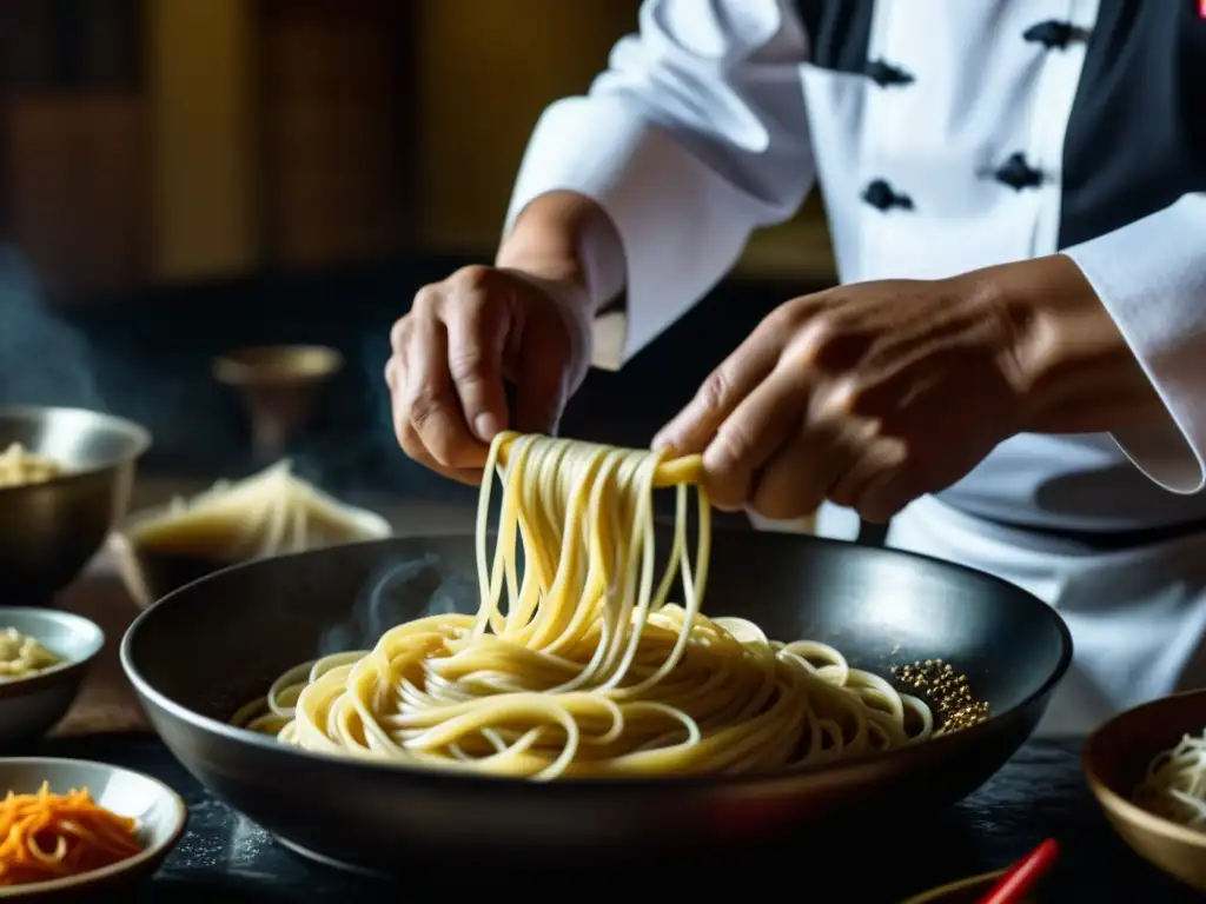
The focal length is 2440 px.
| length (the bundle of noodles seen at column 589, row 651) | 262 mm |
| measured depth of the bundle of noodles seen at column 589, row 651 | 956 mm |
